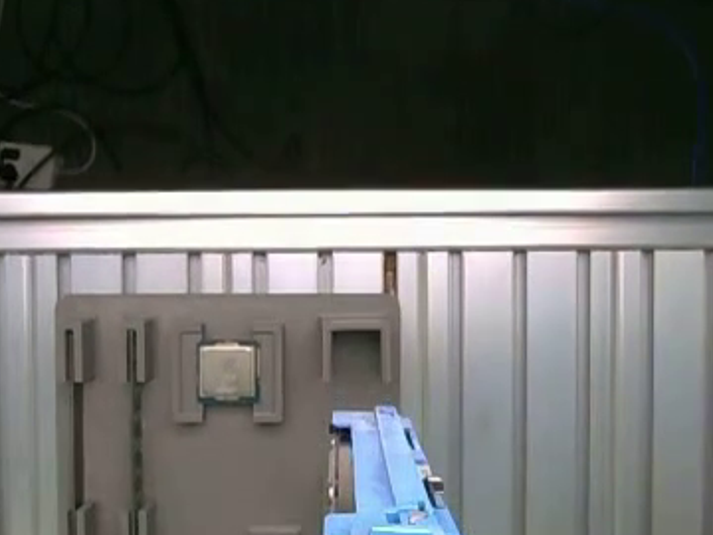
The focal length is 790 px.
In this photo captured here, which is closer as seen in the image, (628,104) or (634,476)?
(634,476)

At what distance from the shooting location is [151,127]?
1271 millimetres

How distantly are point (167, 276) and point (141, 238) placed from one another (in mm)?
28

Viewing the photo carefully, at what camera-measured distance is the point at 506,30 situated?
1.298 m

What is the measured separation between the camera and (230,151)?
127.5 cm

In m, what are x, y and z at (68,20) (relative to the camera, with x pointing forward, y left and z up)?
(1.269, 0.468, 0.400)

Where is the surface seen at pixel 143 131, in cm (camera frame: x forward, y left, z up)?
(127.1, 34.6, 22.0)

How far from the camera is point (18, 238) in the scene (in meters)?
0.468

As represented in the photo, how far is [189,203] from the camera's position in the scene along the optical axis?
472mm

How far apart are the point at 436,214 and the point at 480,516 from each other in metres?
0.187

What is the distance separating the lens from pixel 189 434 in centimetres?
46.4

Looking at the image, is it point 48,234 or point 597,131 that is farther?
point 597,131

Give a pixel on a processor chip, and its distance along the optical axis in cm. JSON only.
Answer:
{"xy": [226, 371], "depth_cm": 45.4}

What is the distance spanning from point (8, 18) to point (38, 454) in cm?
102.1

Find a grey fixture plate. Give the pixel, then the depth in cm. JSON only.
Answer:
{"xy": [173, 490], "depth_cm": 46.5}

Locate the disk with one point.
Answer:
[387, 480]

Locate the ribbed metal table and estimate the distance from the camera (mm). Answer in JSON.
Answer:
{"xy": [706, 452], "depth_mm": 484}

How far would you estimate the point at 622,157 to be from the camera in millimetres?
1313

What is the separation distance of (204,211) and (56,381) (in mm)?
132

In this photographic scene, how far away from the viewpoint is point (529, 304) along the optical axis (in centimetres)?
48.0
